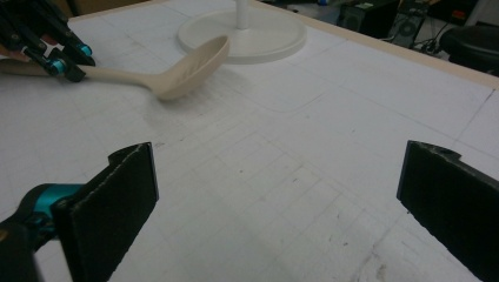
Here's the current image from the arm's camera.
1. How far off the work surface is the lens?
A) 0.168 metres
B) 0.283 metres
A
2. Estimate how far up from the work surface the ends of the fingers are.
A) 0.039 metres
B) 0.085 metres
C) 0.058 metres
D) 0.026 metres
B
